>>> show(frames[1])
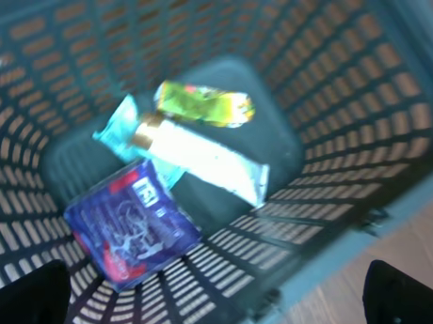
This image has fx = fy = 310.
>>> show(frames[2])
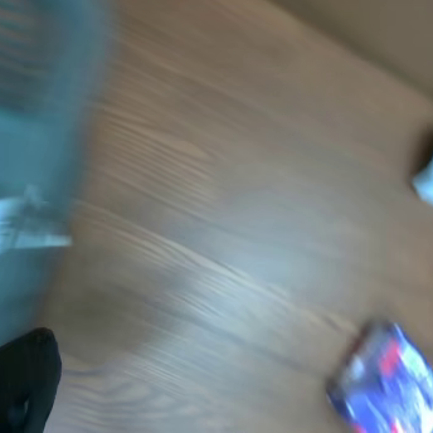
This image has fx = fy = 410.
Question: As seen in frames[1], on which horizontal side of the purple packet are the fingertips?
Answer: right

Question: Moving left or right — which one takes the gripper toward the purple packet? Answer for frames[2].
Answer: right

